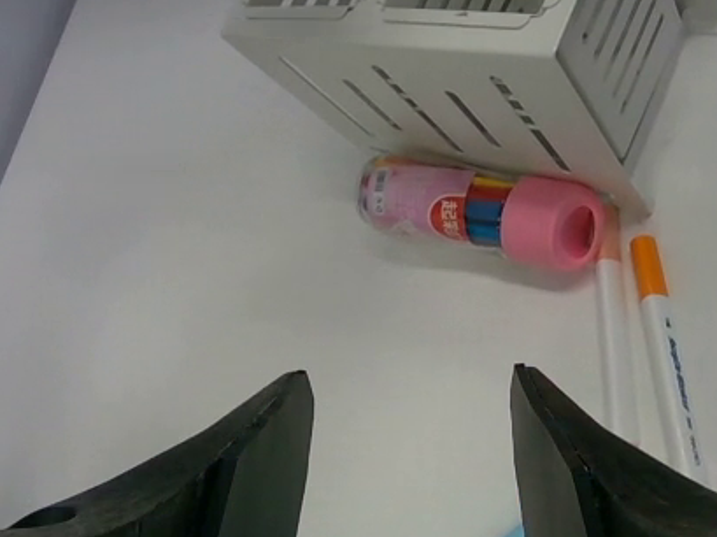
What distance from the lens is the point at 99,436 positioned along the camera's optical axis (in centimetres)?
51.9

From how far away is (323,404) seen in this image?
40.2 cm

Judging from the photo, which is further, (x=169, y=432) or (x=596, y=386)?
(x=169, y=432)

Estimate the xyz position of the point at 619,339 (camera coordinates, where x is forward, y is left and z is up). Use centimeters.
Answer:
(30.2, -11.8, -3.2)

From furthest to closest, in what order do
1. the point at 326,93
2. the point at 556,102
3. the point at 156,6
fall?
the point at 156,6
the point at 326,93
the point at 556,102

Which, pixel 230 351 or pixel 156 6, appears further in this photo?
pixel 156 6

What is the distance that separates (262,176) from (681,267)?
302mm

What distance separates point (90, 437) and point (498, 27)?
43.0 cm

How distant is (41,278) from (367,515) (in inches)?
16.57

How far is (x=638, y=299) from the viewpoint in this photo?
0.304m

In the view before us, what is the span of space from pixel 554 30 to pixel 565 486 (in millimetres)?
180

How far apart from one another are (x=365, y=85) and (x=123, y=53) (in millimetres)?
454

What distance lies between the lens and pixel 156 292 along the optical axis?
0.535 meters

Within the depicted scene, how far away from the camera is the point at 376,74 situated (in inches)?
11.98

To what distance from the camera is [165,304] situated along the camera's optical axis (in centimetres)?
52.4

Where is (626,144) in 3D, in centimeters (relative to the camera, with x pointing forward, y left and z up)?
(30.8, -12.3, 5.7)

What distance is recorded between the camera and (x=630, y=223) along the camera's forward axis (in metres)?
0.321

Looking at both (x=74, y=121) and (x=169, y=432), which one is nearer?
(x=169, y=432)

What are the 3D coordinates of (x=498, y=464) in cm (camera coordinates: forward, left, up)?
(32.3, -6.7, -9.3)

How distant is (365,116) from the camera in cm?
36.1

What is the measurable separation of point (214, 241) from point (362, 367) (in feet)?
0.580

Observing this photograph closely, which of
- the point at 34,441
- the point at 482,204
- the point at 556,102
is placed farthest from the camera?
the point at 34,441

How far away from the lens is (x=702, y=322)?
0.938 ft
